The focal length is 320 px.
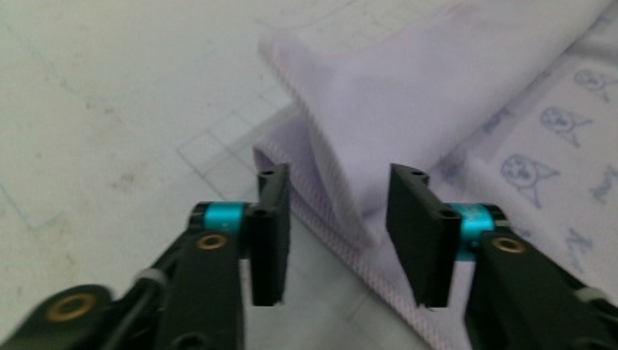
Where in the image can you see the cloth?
(408, 115)

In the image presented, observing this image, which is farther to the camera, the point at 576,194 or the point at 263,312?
the point at 576,194

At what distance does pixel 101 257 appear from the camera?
0.13 meters

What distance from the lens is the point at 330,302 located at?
0.410 ft

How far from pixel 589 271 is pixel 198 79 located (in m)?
0.23

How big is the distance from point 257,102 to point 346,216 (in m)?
0.11

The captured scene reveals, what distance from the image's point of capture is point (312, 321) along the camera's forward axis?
0.12 meters

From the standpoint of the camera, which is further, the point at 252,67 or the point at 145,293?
the point at 252,67

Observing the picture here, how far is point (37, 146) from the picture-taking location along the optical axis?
0.17 m

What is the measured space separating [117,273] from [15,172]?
84 mm

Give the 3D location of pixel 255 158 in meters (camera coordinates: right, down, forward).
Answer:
(-0.027, -0.008, 0.158)

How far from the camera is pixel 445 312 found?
0.12 m

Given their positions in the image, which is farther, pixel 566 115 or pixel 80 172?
pixel 566 115

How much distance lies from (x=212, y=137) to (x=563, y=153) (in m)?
0.19

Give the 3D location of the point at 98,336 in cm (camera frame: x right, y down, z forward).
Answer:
(-3.4, 2.6, 5.0)

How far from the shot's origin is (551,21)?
22.6cm

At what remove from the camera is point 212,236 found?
7.1cm

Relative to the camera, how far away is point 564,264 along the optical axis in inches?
5.29
